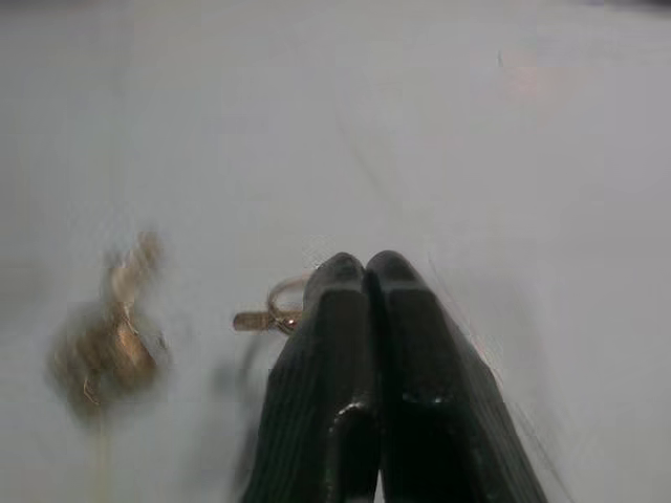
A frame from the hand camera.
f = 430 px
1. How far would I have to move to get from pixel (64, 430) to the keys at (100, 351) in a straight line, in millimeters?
about 22 mm
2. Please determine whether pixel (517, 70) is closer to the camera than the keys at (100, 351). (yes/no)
no
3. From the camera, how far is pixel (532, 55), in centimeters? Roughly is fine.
about 37 cm
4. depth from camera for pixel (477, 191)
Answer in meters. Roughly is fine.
about 0.21 m
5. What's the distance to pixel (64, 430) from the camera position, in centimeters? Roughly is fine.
about 11 cm
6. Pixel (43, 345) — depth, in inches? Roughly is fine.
about 5 in
